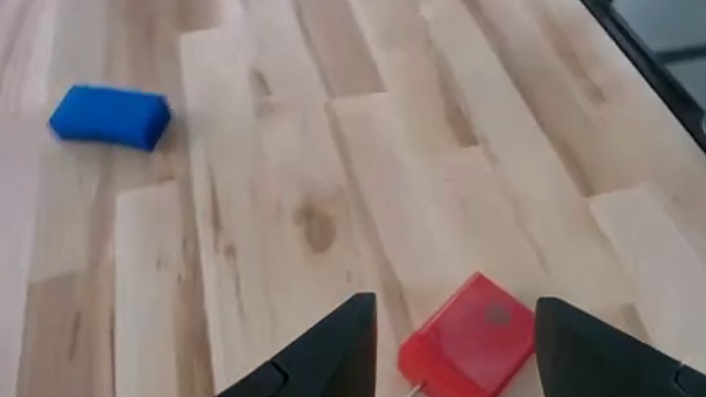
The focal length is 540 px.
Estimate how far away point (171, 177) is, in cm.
31.7
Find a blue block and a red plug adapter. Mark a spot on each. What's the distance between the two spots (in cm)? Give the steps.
Blue block: at (114, 116), depth ≈ 32.1 cm
Red plug adapter: at (461, 356), depth ≈ 23.2 cm
Difference in the image plane ≈ 23.7 cm
Depth difference = 32.1 − 23.2 = 8.9 cm
Straight-line distance = √(difference in the image plane² + depth difference²) = √(23.7² + 8.9²) = 25.3 cm
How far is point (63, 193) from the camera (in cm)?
30.7
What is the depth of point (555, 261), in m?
0.293
